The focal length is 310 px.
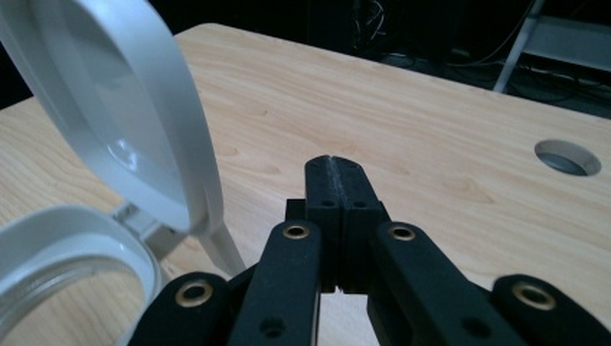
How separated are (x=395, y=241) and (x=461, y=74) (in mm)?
1781

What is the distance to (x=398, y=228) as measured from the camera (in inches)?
2.88

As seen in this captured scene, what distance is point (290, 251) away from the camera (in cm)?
6.6

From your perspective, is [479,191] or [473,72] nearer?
[479,191]

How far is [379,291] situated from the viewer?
73 millimetres

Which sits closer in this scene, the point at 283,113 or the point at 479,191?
the point at 479,191

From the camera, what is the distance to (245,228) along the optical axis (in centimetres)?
23.0

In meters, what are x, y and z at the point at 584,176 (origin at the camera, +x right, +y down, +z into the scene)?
(0.233, 0.003, 0.254)

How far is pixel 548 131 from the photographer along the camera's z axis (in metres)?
0.296

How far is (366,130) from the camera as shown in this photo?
307 mm

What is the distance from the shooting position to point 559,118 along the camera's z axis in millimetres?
310

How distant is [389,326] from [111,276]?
20.6cm

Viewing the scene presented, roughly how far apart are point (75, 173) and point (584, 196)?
42.6cm

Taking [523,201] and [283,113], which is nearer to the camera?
[523,201]

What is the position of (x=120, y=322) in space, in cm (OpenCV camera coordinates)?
(-10.9, 9.0, 18.5)

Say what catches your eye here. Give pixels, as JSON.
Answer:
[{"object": "raised lid", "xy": [123, 108]}]

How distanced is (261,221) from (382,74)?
25.5 centimetres

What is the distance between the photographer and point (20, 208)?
25.2cm
